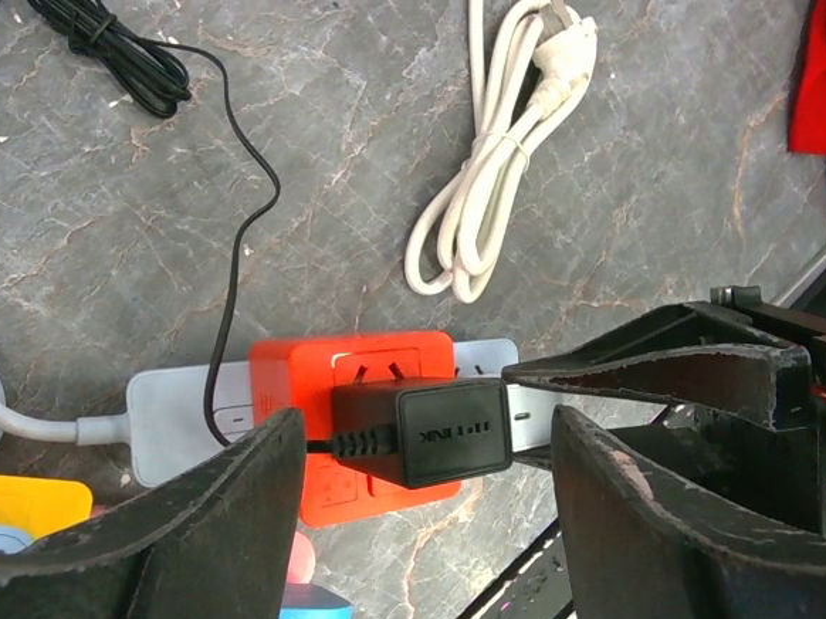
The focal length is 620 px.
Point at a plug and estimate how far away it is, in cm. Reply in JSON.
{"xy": [422, 429], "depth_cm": 15.9}
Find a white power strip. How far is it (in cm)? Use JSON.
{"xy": [171, 440], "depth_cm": 22.8}
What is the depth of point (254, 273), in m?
0.268
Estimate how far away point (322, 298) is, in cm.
28.3
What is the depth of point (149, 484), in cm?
22.5
